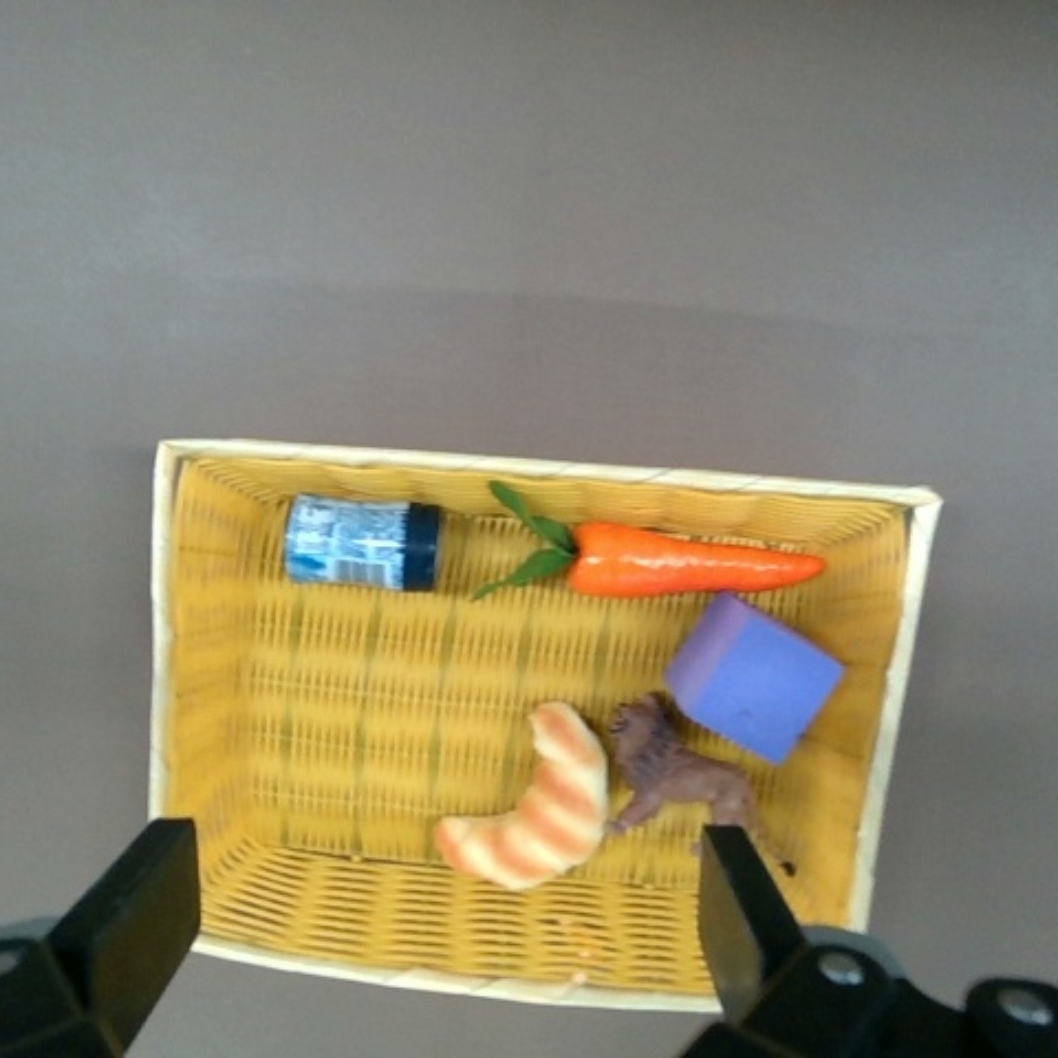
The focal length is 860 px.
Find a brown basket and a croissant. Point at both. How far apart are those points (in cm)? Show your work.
Brown basket: pixel (340, 717), depth: about 50.3 cm
Croissant: pixel (525, 847), depth: about 48.1 cm
Offset in the image plane: about 12.9 cm
Depth offset = 50.3 - 48.1 = 2.2 cm
Distance = sqrt(offset in the image plane^2 + depth offset^2) = sqrt(12.9^2 + 2.2^2) = 13.1 cm
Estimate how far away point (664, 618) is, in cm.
48.9
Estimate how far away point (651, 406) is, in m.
0.477
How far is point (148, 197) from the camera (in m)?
0.469
